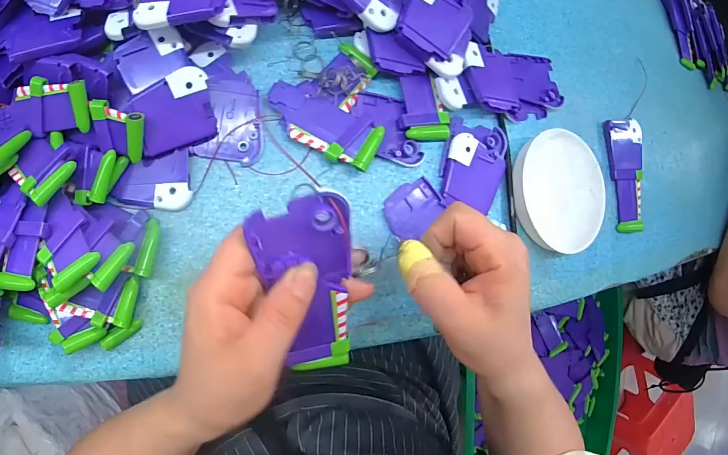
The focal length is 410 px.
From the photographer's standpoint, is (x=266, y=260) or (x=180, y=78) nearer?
(x=266, y=260)

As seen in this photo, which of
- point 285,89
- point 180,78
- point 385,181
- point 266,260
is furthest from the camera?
point 385,181

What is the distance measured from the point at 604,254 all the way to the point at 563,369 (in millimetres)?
370

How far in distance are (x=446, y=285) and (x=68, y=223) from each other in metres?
0.239

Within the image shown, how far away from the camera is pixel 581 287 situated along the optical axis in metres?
0.373

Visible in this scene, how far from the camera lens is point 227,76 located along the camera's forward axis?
0.285 m

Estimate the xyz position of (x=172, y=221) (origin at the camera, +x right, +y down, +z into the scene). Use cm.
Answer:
(-14.2, -0.6, 28.3)

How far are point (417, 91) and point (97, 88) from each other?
244 millimetres

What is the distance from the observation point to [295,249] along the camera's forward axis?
0.696 feet

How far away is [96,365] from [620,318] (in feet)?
2.712

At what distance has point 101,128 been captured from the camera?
9.13 inches

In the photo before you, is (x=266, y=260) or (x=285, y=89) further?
(x=285, y=89)

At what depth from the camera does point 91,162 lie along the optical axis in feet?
0.787

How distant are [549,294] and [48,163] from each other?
0.430 m

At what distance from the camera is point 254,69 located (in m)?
0.300

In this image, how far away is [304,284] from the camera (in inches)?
8.18

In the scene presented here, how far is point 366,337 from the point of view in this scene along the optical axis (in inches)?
12.42

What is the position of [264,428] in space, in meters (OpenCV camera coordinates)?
(-0.083, 0.179, 0.327)

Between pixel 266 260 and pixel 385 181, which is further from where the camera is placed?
pixel 385 181

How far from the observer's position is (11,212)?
0.672ft

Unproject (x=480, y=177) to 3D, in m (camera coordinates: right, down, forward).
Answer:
(0.098, -0.042, 0.334)

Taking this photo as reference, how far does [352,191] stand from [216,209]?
0.105 meters

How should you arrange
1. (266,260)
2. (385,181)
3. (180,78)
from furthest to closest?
(385,181)
(180,78)
(266,260)
